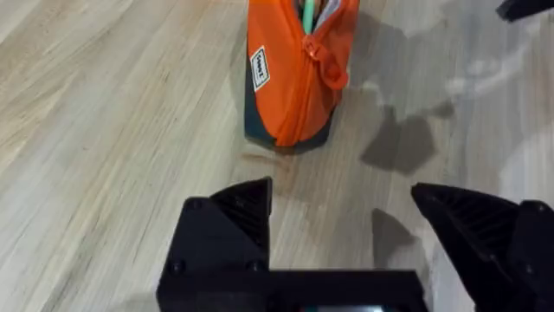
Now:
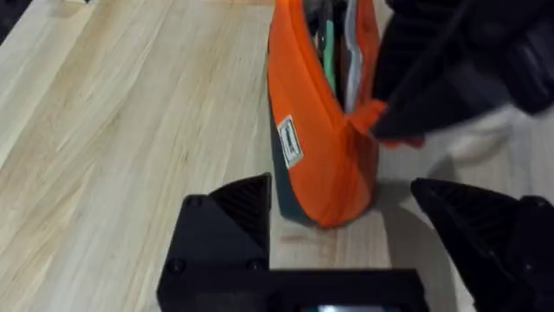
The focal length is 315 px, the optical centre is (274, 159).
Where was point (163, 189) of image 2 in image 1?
[141, 100]
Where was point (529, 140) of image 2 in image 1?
[468, 109]
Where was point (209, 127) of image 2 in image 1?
[192, 55]
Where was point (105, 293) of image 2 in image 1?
[72, 178]
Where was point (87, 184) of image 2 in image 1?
[70, 85]
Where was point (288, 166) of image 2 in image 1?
[256, 89]
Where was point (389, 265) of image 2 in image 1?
[332, 189]
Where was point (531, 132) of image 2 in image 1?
[471, 103]
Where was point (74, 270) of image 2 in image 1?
[45, 156]
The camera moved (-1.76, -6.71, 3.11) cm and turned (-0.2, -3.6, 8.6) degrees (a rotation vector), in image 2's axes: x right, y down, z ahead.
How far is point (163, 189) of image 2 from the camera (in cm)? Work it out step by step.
In image 1: (141, 100)
Lens distortion: small
Corrected for the turn = (141, 100) rotated by (0.2, 3.6, -8.6) degrees = (156, 119)
Parallax in y = 119 − 189 = -70 px
Pixels from centre = 119 − 159 = -40 px
Depth = (focal length × move down − pixels from centre × move ahead) / parallax = (315 × (-6.71) − (-40) × 3.11) / (-70) = (-2113.65 − (-124.4)) / (-70) = -1989.25 / (-70) = 28.4 cm
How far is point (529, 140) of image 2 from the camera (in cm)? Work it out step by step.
In image 1: (468, 109)
Lens distortion: small
Corrected for the turn = (468, 109) rotated by (0.2, 3.6, -8.6) degrees = (486, 75)
Parallax in y = 75 − 140 = -65 px
Pixels from centre = 75 − 159 = -84 px
Depth = (focal length × move down − pixels from centre × move ahead) / parallax = (315 × (-6.71) − (-84) × 3.11) / (-65) = (-2113.65 − (-261.24)) / (-65) = -1852.41 / (-65) = 28.5 cm
